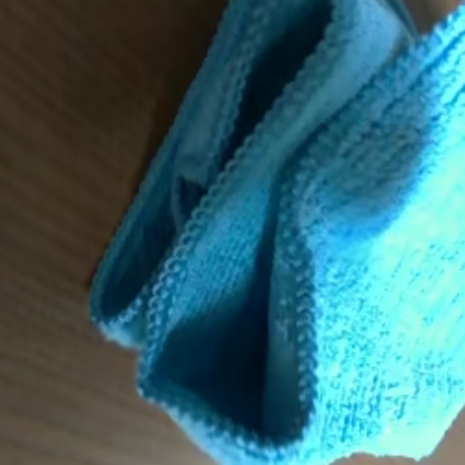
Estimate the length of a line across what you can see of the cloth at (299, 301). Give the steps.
True size ≈ 10.1 cm
Opposite edges: (218, 464), (436, 26)
Size in pixels = √((436 − 218)² + (464 − 26)²) = 489 px
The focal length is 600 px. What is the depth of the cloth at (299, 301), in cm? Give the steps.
Depth = focal length × true size / size in pixels = 600 × 10.1 / 489 = 12.4 cm
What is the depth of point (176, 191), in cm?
13.3
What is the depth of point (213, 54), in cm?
14.2
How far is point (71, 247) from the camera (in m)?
0.14
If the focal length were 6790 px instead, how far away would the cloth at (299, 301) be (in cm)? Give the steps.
Depth = focal length × true size / size in pixels = 6790 × 10.1 / 489 = 140.2 cm
